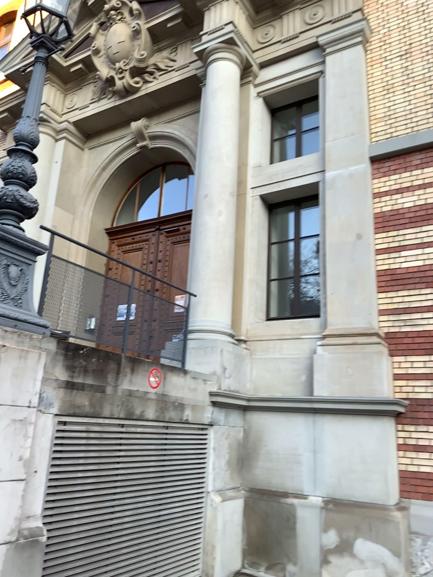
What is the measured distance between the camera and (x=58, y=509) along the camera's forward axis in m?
3.51

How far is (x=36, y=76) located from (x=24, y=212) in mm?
1298

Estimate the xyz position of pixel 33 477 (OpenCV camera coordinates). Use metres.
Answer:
(-1.25, 1.34, 3.29)

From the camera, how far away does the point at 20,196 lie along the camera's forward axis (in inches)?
150

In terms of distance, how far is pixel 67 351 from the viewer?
3.67 metres

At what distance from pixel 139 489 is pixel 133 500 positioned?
0.38ft

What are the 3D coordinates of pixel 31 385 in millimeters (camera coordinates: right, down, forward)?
(-1269, 711, 3297)

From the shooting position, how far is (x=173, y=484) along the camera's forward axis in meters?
4.67

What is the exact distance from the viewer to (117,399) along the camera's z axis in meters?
4.13

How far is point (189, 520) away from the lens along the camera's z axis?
4832mm

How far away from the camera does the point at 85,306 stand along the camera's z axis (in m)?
4.58

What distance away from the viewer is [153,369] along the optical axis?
453 centimetres

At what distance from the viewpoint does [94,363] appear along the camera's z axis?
12.8 feet

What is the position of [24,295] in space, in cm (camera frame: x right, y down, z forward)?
(-145, 10, 363)
